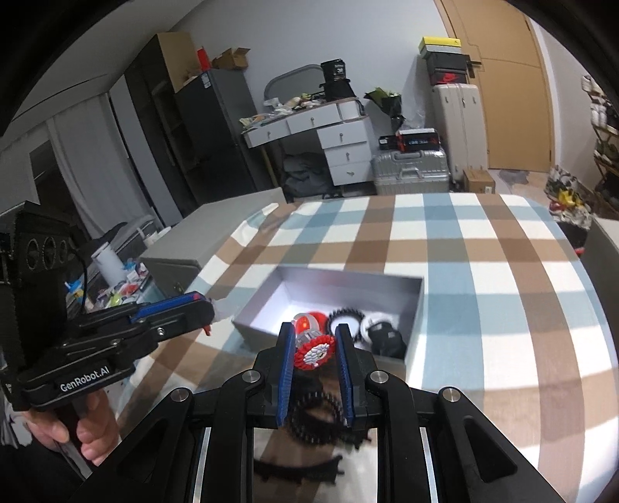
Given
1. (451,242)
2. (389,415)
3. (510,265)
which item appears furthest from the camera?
(451,242)

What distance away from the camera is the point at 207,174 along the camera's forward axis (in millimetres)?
2013

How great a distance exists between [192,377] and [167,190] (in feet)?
9.52

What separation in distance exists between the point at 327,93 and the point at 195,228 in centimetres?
138.1

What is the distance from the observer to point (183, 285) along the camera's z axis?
559mm

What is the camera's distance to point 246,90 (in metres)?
1.71

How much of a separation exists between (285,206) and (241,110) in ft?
5.74

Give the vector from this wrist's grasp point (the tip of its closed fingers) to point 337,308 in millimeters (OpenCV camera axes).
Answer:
(26, 12, 156)

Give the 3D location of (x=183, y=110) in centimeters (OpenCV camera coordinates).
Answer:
(-120.7, -144.1, 157.2)

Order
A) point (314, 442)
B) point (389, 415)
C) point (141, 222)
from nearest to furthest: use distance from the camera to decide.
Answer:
point (389, 415)
point (314, 442)
point (141, 222)

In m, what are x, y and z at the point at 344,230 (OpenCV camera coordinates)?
(0.056, -0.072, 0.451)

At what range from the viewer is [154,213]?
2.64 metres

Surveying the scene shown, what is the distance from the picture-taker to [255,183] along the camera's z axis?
75.86 inches

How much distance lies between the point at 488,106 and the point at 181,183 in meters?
3.13

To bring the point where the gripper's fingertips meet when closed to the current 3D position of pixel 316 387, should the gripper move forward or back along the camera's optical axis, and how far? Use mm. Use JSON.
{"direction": "forward", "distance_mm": 59}

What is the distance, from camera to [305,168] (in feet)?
6.16

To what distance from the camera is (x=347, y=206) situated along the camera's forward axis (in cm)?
53.7

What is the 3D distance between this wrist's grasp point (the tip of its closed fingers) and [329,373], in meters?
0.10

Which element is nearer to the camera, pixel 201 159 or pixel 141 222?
pixel 141 222

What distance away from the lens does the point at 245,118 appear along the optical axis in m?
1.70

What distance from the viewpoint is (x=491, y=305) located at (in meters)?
0.22

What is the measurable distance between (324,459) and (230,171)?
2.16 meters

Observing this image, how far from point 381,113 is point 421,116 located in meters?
0.41

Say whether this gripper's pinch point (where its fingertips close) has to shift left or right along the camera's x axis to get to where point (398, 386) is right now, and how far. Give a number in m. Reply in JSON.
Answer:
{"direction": "right", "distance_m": 0.027}

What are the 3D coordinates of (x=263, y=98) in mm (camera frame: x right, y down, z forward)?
(-492, -1595, 1792)

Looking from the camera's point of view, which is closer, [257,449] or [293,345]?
[293,345]

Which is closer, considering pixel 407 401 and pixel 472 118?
pixel 407 401
